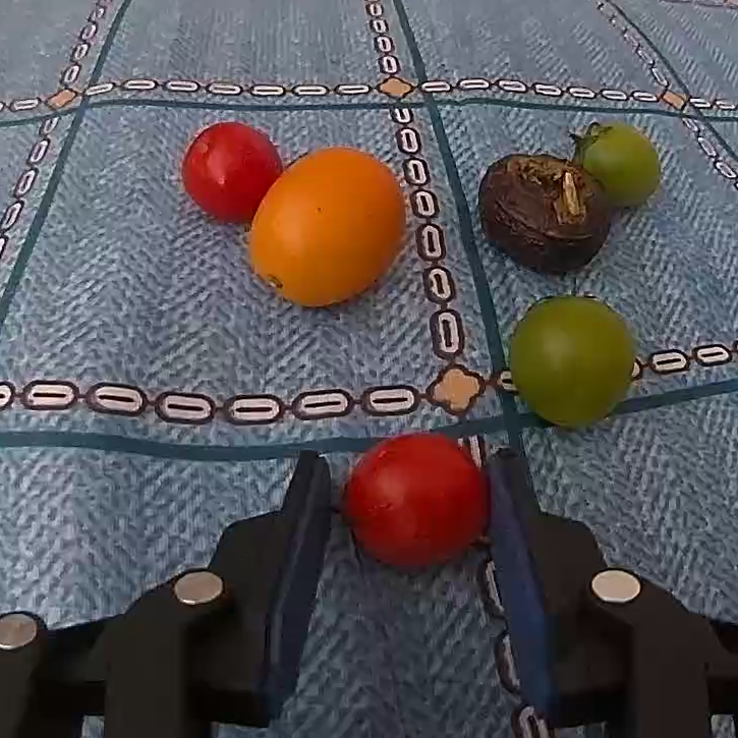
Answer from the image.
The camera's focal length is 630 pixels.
Question: If the red tomato @ 415,498 were spun around to face directly away from the green fruit @ 568,346, which side of the picture would it be facing, left or right?
Answer: Left.

Question: Suppose the robot spins its wrist half a turn around the camera's viewing axis. Would the green fruit @ 568,346 then appear left or right of the orange @ 325,231?
Answer: Left.

